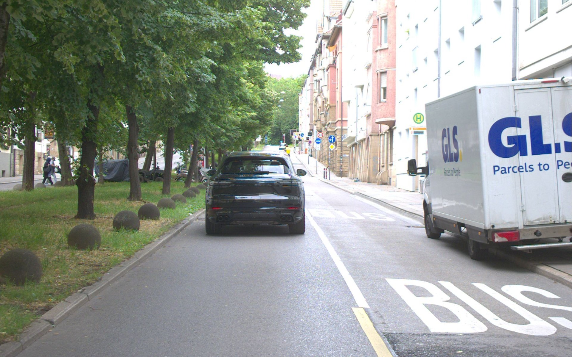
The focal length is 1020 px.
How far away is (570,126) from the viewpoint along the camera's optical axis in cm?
1490

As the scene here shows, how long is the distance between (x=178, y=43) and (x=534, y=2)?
10116 mm

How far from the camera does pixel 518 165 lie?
14894 mm

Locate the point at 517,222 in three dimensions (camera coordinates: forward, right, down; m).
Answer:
(14.90, 3.41, 0.69)

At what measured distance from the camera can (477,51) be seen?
1358 inches

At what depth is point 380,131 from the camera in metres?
66.2

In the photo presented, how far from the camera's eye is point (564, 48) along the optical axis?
22564 millimetres

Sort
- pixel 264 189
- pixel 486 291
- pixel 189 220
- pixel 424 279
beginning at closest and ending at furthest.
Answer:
pixel 486 291
pixel 424 279
pixel 264 189
pixel 189 220

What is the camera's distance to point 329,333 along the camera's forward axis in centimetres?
932

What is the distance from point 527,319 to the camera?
1074 cm

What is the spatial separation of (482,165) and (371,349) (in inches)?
287

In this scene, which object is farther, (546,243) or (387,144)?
(387,144)

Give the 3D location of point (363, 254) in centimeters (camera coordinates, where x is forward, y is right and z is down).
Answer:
(1707, 133, 133)

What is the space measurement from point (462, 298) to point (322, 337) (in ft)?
11.6

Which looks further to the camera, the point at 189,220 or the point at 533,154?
the point at 189,220

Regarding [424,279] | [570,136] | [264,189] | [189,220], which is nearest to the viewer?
[424,279]

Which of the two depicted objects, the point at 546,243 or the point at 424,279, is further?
the point at 546,243

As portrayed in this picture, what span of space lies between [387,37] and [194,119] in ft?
85.9

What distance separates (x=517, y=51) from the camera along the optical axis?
28.6 meters

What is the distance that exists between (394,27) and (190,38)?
4089cm

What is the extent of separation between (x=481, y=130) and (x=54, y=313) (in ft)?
25.6

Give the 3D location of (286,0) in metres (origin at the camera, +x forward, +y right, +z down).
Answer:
(34.16, 0.08, -5.81)

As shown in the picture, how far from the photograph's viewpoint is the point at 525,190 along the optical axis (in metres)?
14.9
